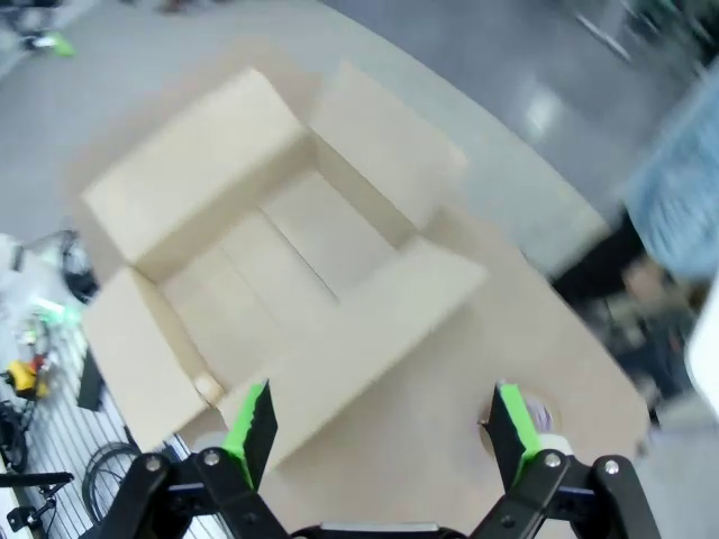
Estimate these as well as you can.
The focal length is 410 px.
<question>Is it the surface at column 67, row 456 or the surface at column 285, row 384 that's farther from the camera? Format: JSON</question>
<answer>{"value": "surface at column 67, row 456"}</answer>
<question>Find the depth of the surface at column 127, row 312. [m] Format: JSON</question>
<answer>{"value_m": 0.496}</answer>
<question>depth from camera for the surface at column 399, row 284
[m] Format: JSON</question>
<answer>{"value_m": 0.488}</answer>
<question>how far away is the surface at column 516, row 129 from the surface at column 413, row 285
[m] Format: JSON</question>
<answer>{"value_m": 1.738}</answer>
